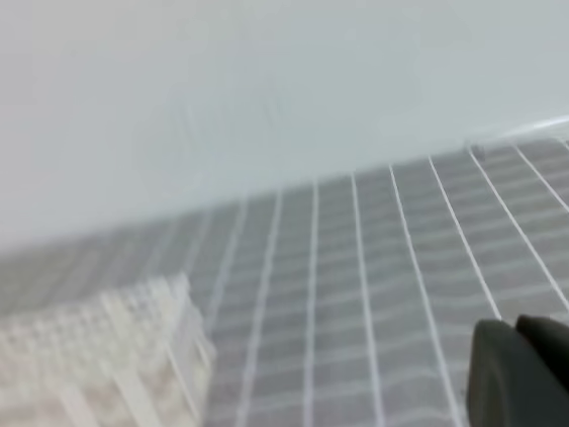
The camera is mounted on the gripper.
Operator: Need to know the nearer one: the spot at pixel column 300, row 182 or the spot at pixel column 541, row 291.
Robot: spot at pixel column 541, row 291
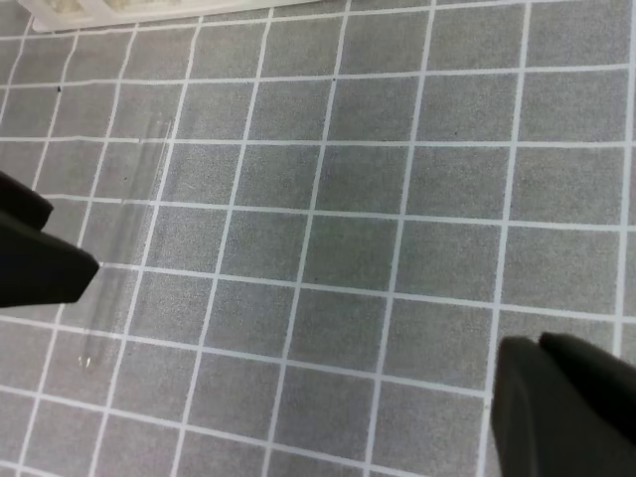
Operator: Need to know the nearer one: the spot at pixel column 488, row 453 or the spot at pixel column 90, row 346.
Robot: spot at pixel column 488, row 453
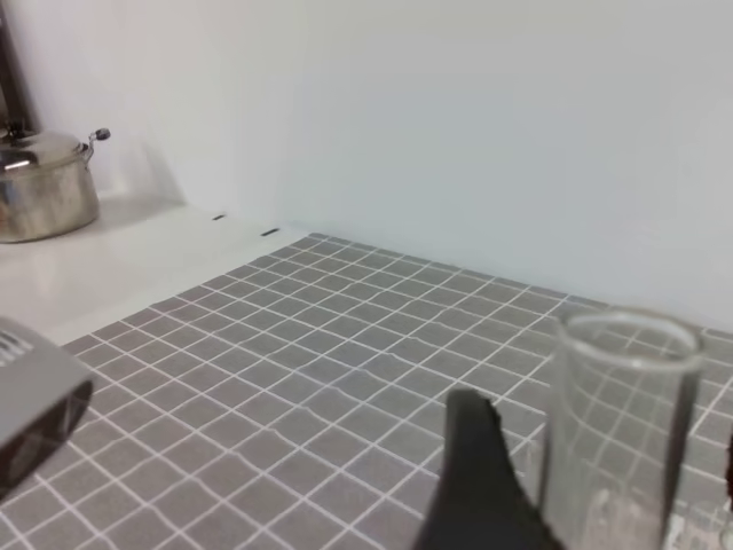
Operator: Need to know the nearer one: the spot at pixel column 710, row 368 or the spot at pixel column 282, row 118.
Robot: spot at pixel column 710, row 368
